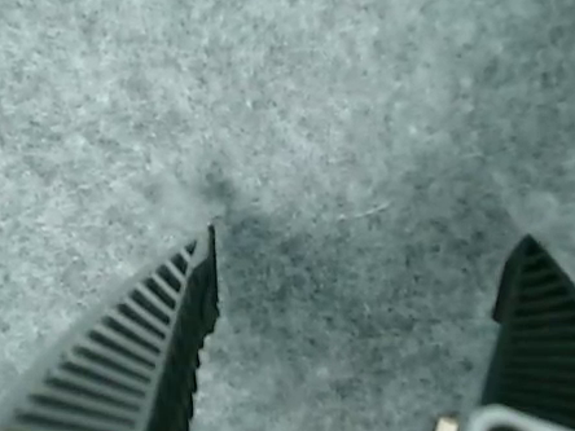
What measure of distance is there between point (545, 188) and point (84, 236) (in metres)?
0.101

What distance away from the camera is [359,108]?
0.122 metres

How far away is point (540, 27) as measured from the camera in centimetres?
11.9

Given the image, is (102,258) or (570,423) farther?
(102,258)

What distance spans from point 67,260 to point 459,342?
9.1 centimetres

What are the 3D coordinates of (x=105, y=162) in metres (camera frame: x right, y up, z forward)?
(-0.039, 0.011, 0.123)

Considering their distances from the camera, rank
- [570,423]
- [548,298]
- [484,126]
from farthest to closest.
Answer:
[484,126] → [548,298] → [570,423]

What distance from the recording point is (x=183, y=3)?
0.114 m

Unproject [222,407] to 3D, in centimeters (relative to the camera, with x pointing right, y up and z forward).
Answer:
(-1.5, -4.5, 14.1)

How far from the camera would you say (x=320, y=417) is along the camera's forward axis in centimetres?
14.3

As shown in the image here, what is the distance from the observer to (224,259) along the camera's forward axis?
0.428ft

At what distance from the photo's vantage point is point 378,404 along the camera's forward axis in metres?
0.143

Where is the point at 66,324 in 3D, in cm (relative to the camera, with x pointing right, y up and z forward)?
(-5.0, -2.4, 13.4)

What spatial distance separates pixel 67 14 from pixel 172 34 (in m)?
0.021

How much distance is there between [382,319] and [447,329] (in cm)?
1.6

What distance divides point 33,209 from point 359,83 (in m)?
0.074

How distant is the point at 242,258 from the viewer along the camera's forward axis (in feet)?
0.429

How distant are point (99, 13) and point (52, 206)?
0.138 ft

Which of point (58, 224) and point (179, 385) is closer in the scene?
point (179, 385)

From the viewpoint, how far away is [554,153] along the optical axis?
127mm

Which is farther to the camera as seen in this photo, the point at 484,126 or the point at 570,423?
the point at 484,126

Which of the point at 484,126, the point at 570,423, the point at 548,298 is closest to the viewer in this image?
the point at 570,423

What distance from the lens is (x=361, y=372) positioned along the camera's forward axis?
14.0 centimetres
